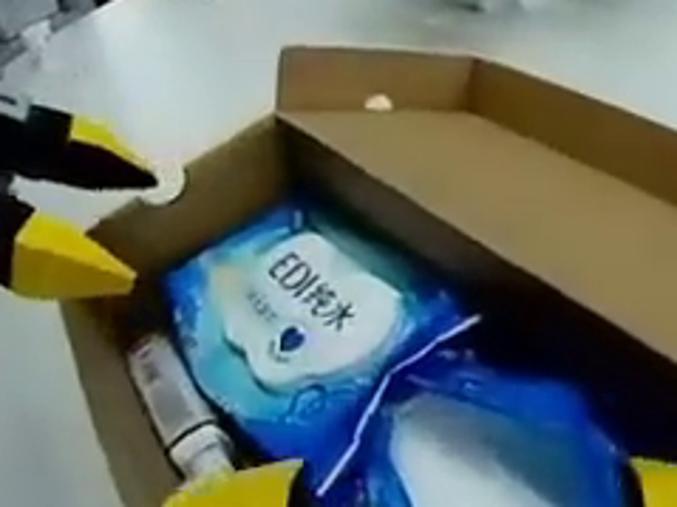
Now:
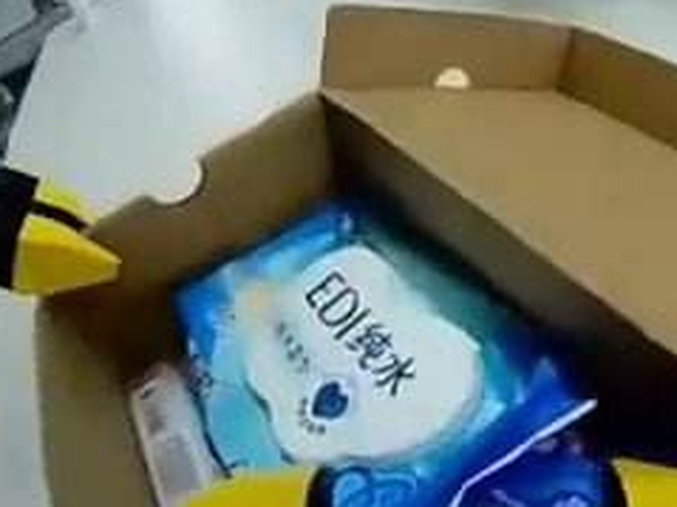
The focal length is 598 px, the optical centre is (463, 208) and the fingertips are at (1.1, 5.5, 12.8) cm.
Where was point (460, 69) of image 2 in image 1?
[384, 95]
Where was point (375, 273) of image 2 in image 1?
[322, 250]
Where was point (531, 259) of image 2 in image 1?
[445, 230]
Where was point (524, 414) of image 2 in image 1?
[429, 328]
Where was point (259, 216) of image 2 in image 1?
[228, 215]
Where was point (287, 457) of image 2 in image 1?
[260, 384]
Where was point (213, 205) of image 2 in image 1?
[191, 207]
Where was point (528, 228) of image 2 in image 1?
[442, 209]
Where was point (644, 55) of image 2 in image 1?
[534, 79]
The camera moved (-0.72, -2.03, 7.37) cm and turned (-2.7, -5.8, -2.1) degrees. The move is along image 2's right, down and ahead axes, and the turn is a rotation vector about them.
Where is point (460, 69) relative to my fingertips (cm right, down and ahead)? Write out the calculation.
Same point in image 1: (384, 95)
Lens distortion: too large to triangulate
Depth ~ 30.0 cm
Right of the camera = (x - centre x) * depth / focal length = (460 - 463) * 30.0 / 598 = -0.2 cm
Down from the camera = (y - centre y) * depth / focal length = (69 - 208) * 30.0 / 598 = -7.0 cm
Offset = (right, down, depth) - fingertips = (-0.2, -7.0, 30.0) - (1.1, 5.5, 12.8) = (-1.3, -12.5, 17.2) cm
Is that point where the fingertips would close? no
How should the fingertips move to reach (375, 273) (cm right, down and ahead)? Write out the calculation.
Same point in image 1: (322, 250)
Lens distortion: small
Without the rotation = (322, 250) rotated by (2.7, 5.8, 2.1) degrees = (384, 217)
Disparity in y = 217 - 273 = -56 px
Pixels from centre = 217 - 208 = 9 px
Depth = (focal length * move down - pixels from centre * move ahead) / disparity = (598 * (-2.03) - 9 * 7.37) / (-56) = (-1213.94 - 66.33) / (-56) = -1280.27 / (-56) = 22.9 cm
Right of the camera = (x - centre x) * depth / focal length = (375 - 463) * 22.9 / 598 = -3.4 cm
Down from the camera = (y - centre y) * depth / focal length = (273 - 208) * 22.9 / 598 = 2.5 cm
Offset = (right, down, depth) - fingertips = (-3.4, 2.5, 22.9) - (1.1, 5.5, 12.8) = (-4.5, -3.0, 10.1) cm
Is that point where the fingertips would close? no
